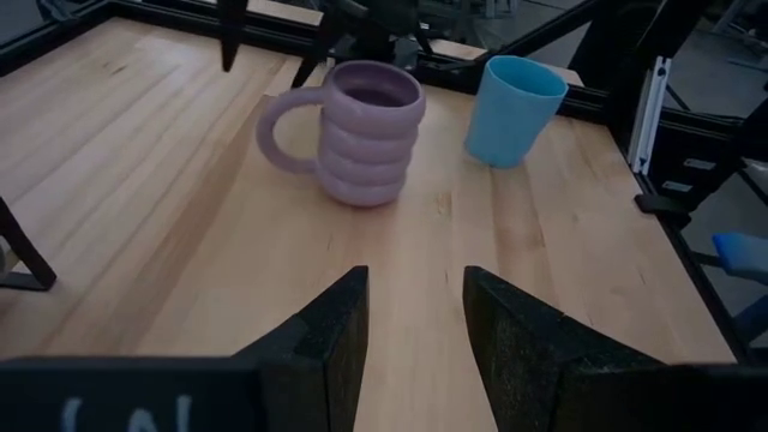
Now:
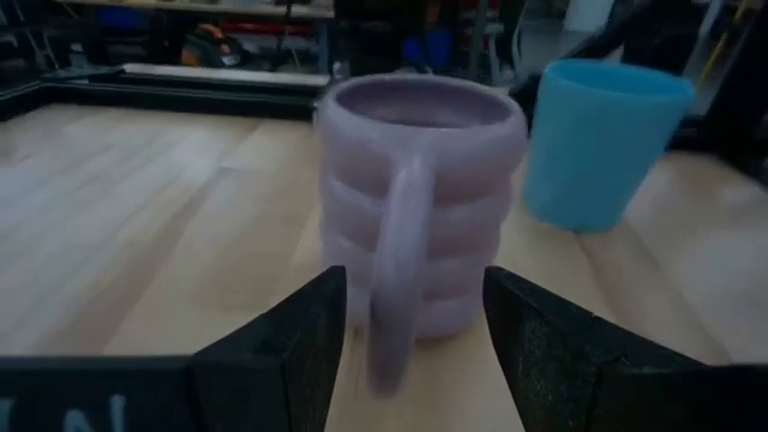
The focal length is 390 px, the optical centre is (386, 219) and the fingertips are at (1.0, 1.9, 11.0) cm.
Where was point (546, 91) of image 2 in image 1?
[485, 74]
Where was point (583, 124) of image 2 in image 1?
[501, 103]
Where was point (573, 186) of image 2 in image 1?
[492, 138]
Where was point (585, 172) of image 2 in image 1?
[500, 131]
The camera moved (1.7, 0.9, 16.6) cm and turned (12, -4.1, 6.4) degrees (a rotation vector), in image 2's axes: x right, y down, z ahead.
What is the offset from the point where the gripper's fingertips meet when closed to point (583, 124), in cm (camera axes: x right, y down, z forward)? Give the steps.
In image 1: (501, 103)
Lens distortion: small
With the camera's turn undone = (501, 103) rotated by (-12, 4.1, -6.4) degrees = (517, 173)
Parallax in x = 517 - 583 = -66 px
Pixels from centre = 517 - 386 = 131 px
Depth = (focal length * move right - pixels from centre * move ahead) / parallax = (390 * 1.7 - 131 * 16.6) / (-66) = (663 - 2174.6) / (-66) = -1511.6 / (-66) = 22.9 cm
Right of the camera = (x - centre x) * depth / focal length = (583 - 386) * 22.9 / 390 = 11.6 cm
Down from the camera = (y - centre y) * depth / focal length = (124 - 219) * 22.9 / 390 = -5.6 cm
Offset = (right, down, depth) - fingertips = (11.6, -5.6, 22.9) - (1.0, 1.9, 11.0) = (10.6, -7.5, 11.9) cm
Would the fingertips close on that exact spot? no
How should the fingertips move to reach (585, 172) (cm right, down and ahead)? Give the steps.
In image 1: (500, 131)
Lens distortion: small
With the camera's turn undone = (500, 131) rotated by (-12, 4.1, -6.4) degrees = (521, 199)
Parallax in x = 521 - 585 = -64 px
Pixels from centre = 521 - 386 = 135 px
Depth = (focal length * move right - pixels from centre * move ahead) / parallax = (390 * 1.7 - 135 * 16.6) / (-64) = (663 - 2241) / (-64) = -1578 / (-64) = 24.7 cm
Right of the camera = (x - centre x) * depth / focal length = (585 - 386) * 24.7 / 390 = 12.6 cm
Down from the camera = (y - centre y) * depth / focal length = (172 - 219) * 24.7 / 390 = -3.0 cm
Offset = (right, down, depth) - fingertips = (12.6, -3.0, 24.7) - (1.0, 1.9, 11.0) = (11.6, -4.9, 13.7) cm
Would the fingertips close on that exact spot? no
